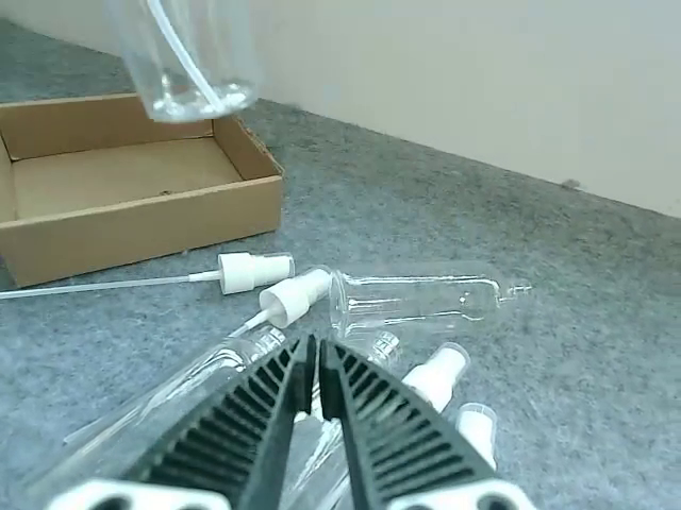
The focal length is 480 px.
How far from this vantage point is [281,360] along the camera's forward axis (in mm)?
116

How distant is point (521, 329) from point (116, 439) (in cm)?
21.2

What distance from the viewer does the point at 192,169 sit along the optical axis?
364 millimetres

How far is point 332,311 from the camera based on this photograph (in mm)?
270

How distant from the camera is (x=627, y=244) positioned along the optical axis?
356 mm

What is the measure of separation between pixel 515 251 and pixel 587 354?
0.09 m

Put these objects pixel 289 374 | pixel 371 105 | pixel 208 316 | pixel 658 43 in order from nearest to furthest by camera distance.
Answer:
1. pixel 289 374
2. pixel 208 316
3. pixel 658 43
4. pixel 371 105

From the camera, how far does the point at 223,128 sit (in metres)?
0.38

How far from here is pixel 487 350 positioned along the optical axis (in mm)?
261

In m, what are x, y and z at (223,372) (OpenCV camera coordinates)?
(-0.062, 0.056, 0.230)

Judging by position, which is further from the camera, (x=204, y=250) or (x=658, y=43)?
(x=658, y=43)

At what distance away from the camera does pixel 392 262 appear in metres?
0.31

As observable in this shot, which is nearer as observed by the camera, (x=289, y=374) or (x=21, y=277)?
(x=289, y=374)

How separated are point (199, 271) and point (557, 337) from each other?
210mm

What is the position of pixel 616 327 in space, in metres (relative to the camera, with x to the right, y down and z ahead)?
(0.157, 0.043, 0.287)

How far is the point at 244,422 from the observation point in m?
0.09

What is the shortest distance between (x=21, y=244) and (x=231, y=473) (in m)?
0.22

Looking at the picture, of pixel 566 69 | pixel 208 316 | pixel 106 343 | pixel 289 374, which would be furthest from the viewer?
pixel 566 69

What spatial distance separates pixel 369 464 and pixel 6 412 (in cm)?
19.4

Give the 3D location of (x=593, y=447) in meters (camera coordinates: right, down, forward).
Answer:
(0.111, 0.089, 0.222)

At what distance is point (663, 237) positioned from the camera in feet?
1.21

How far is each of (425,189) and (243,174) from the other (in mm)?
142

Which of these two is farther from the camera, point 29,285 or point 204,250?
point 204,250
